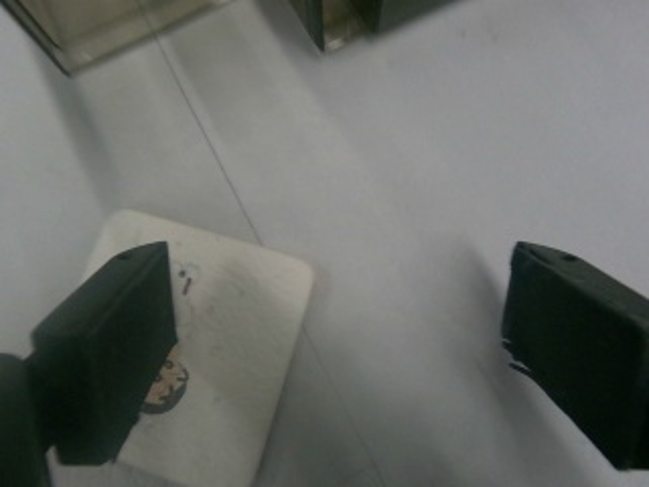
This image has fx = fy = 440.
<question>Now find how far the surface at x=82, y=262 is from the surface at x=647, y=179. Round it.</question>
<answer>approximately 6 inches</answer>
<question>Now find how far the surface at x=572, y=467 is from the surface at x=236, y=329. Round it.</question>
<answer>approximately 3 inches</answer>
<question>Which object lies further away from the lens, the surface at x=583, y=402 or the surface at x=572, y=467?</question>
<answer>the surface at x=572, y=467</answer>
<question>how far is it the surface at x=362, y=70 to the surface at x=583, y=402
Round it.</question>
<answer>approximately 4 inches</answer>
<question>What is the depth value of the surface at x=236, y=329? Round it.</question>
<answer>approximately 4 inches</answer>
